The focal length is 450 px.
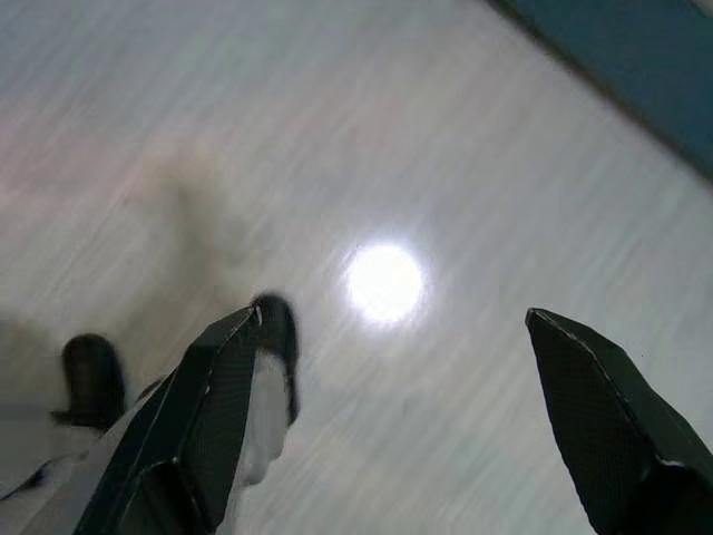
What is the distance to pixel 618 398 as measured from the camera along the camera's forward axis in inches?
3.01

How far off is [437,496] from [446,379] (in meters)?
0.170

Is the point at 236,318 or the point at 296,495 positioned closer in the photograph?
the point at 236,318

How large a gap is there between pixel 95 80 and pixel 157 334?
1.151 feet

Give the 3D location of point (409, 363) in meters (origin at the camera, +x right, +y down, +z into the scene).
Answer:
(0.076, 0.142, 0.635)

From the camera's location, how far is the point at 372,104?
63.9 cm

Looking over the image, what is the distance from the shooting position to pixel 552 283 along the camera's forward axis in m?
0.660

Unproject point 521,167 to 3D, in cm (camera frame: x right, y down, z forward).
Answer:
(24.1, -13.7, 65.3)

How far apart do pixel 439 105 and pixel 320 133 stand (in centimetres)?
17.4

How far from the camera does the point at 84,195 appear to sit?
60.2cm

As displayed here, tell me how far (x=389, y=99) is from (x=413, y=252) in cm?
21.9

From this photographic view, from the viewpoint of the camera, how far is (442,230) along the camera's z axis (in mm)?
641

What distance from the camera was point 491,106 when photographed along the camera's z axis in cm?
65.7

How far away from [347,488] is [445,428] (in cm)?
16.0

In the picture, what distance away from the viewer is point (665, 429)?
2.76 inches

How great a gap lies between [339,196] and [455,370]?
0.295m

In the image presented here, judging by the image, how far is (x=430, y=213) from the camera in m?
0.640

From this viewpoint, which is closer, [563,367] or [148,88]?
[563,367]

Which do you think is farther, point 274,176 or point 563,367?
point 274,176

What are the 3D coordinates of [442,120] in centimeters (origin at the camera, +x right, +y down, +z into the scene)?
(12.3, -20.0, 63.8)

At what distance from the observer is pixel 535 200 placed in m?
0.662
